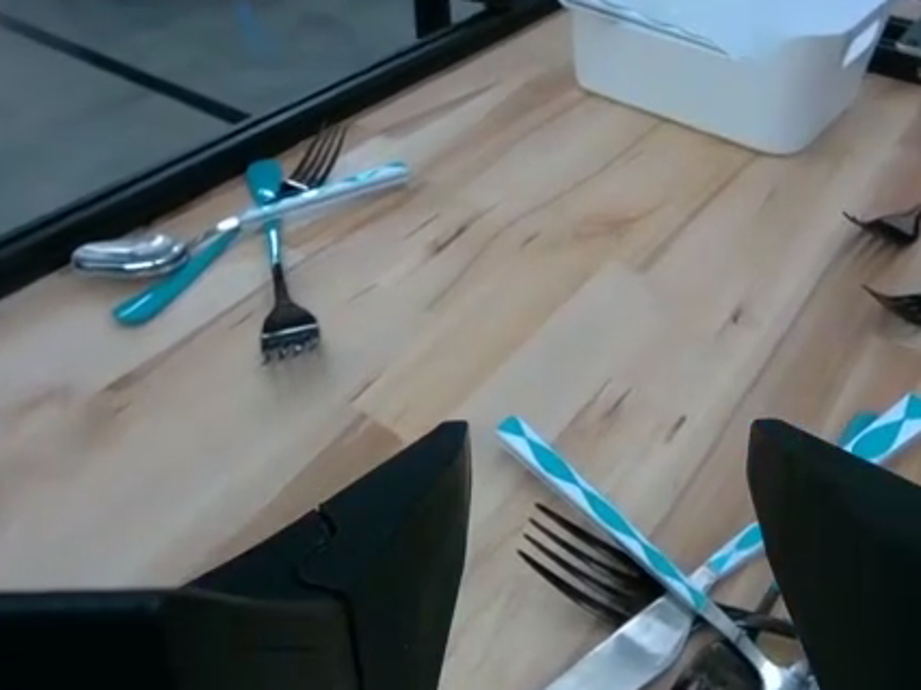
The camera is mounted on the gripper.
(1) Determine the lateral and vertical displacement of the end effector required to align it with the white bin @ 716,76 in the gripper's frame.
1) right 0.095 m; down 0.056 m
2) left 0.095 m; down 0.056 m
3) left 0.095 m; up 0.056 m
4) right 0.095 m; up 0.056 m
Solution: 4
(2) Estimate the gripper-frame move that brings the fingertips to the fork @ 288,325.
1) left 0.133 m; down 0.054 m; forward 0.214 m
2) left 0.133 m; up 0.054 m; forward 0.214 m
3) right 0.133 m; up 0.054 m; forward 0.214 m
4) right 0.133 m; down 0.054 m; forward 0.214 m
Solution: 1
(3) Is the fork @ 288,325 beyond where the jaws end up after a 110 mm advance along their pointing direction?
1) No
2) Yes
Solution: 2
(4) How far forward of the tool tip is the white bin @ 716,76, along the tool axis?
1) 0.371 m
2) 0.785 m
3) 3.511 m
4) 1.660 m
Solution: 1
